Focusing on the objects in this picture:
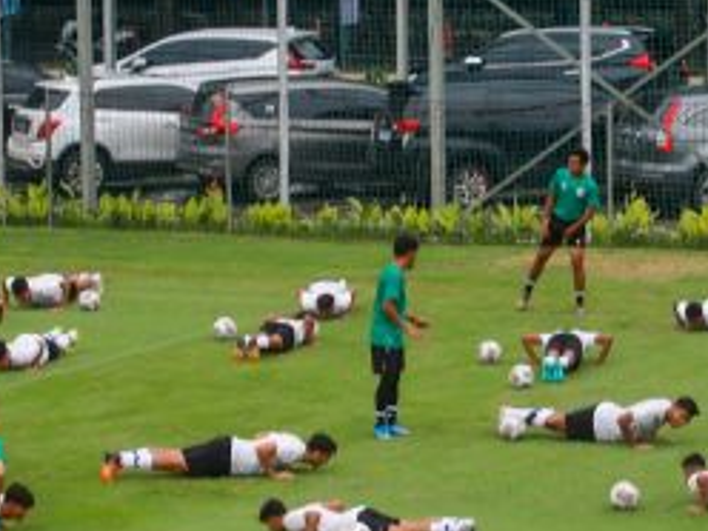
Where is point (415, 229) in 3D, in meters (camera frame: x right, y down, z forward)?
(0.74, -0.43, 36.33)

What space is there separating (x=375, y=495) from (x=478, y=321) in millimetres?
8118

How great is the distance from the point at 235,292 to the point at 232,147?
20.4ft

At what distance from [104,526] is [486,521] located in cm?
272

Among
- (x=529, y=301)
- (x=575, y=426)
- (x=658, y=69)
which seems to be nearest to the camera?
(x=575, y=426)

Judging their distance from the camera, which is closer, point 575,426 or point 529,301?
point 575,426

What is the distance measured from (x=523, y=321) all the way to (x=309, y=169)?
869 centimetres

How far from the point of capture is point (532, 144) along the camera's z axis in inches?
1464

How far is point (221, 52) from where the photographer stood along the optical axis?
41547mm

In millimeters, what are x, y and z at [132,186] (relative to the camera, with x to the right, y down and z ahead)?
(-2819, -1002, 38884)

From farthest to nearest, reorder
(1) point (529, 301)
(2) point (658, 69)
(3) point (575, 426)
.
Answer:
(2) point (658, 69) → (1) point (529, 301) → (3) point (575, 426)

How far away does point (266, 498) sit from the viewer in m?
22.3

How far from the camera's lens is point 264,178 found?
38.7m

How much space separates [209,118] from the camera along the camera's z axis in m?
38.6

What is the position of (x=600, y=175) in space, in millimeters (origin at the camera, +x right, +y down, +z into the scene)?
(3013, -1099, 36886)

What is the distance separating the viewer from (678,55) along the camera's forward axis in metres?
36.4

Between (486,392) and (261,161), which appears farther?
(261,161)

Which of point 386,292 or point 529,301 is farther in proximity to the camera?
point 529,301

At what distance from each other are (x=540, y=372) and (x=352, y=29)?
13123 millimetres

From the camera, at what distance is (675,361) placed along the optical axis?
27.6 metres

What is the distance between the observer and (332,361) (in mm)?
27934

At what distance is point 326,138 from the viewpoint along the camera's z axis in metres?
38.2

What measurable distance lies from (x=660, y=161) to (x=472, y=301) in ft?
19.0
